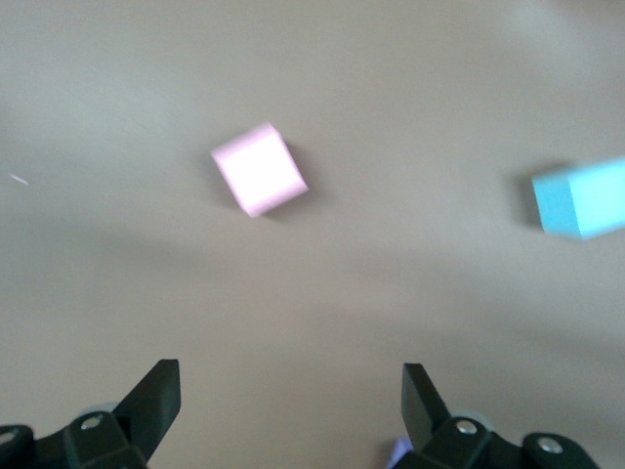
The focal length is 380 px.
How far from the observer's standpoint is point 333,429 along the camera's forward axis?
0.44 m

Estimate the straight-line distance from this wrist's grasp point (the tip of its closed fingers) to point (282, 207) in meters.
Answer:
0.26

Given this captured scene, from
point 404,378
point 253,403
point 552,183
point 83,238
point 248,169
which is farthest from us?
point 253,403

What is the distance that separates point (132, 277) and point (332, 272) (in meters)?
0.22

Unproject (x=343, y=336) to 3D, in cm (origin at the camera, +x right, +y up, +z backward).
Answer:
(3.1, -11.1, -43.0)

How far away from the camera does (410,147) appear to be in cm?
41.0

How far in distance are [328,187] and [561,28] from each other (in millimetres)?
300

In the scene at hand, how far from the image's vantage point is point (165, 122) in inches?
15.51

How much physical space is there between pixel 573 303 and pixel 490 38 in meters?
0.31

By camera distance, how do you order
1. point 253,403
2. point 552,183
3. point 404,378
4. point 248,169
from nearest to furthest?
point 404,378 < point 248,169 < point 552,183 < point 253,403

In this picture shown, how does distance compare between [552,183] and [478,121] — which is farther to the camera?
[478,121]

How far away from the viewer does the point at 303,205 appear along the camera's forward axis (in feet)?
1.35

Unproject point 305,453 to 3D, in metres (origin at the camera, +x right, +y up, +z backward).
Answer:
(-0.012, -0.253, -0.443)

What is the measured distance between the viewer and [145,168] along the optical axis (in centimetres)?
39.8

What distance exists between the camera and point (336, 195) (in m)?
0.41

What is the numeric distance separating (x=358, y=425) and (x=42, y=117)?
1.582ft

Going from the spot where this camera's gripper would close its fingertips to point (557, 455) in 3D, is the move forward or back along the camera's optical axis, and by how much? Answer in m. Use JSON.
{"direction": "back", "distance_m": 0.072}

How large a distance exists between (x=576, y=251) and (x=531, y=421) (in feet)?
0.69

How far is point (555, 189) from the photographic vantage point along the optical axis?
0.37m

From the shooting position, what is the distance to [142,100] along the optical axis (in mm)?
390

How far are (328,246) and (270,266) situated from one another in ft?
0.22

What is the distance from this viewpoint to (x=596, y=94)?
41.0 centimetres

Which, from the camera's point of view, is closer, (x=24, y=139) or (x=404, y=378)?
(x=404, y=378)

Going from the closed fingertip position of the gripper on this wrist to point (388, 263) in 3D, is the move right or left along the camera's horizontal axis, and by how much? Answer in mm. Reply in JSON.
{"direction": "right", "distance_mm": 91}

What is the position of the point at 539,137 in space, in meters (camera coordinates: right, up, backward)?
(0.247, 0.112, -0.414)

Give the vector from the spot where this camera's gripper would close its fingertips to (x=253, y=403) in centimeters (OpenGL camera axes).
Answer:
(-6.1, -12.6, -26.9)

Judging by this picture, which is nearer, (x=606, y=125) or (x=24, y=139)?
(x=24, y=139)
